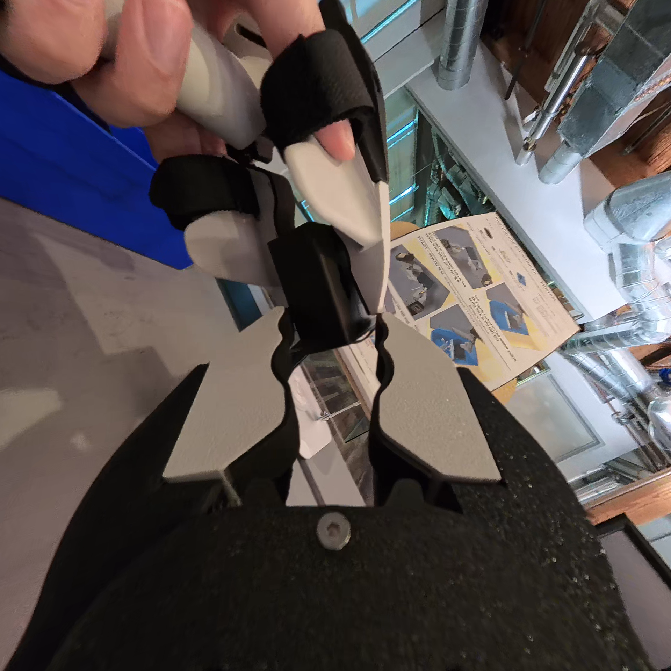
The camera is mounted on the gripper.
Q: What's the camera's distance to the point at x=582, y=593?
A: It's 45 mm away.
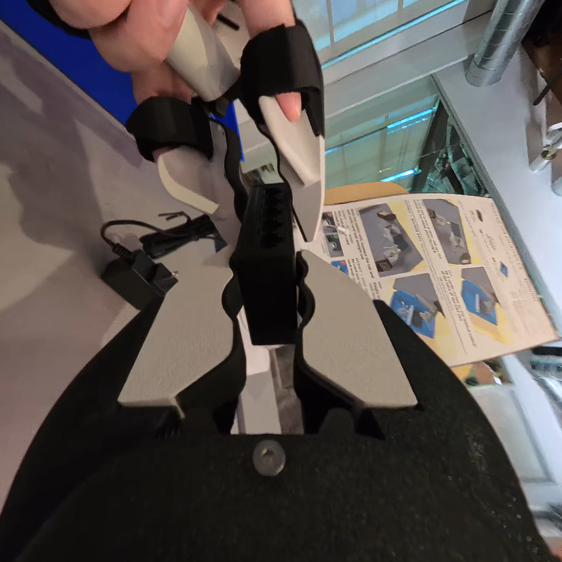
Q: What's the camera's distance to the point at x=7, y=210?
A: It's 169 mm away.
